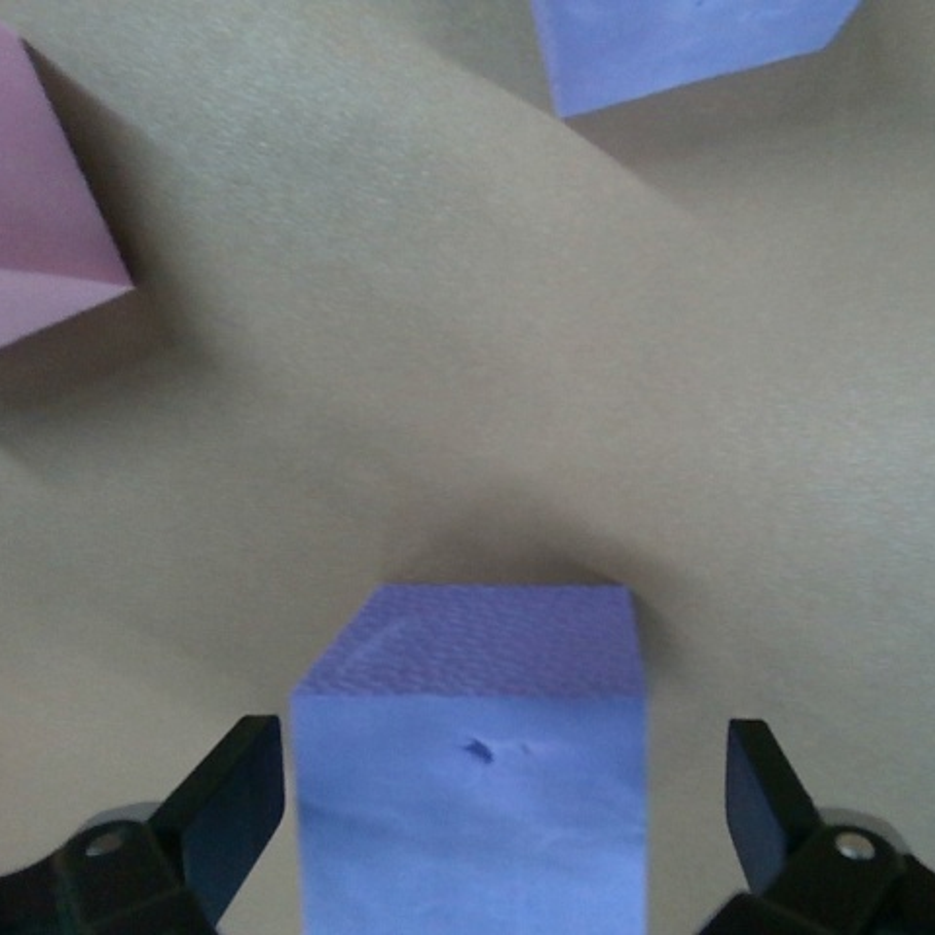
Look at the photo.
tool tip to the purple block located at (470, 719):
4.8 cm
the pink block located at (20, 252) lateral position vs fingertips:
9.0 cm to the left
